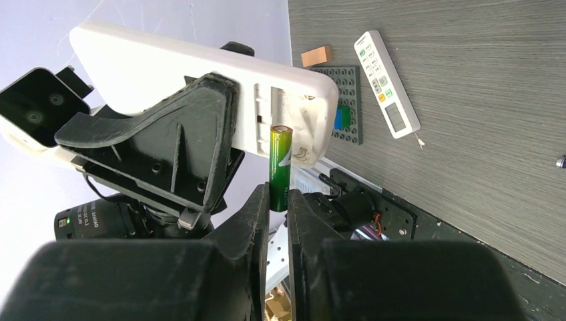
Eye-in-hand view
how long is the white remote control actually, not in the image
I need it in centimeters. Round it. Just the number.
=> 15
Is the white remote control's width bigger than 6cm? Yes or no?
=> No
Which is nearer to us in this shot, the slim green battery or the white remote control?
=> slim green battery
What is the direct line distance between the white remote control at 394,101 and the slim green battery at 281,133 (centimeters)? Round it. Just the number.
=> 30
